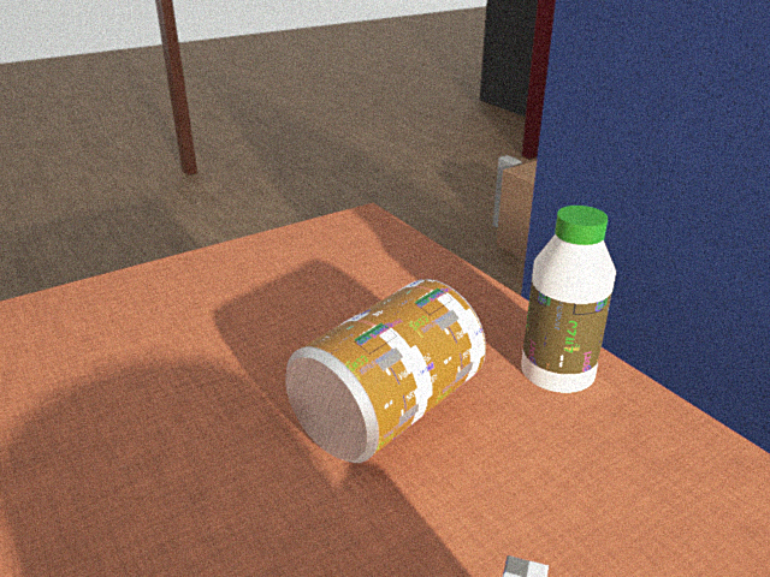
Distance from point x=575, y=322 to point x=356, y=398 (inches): 6
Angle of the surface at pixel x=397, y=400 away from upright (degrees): 18
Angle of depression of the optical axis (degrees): 31
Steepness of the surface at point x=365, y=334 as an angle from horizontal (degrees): 4
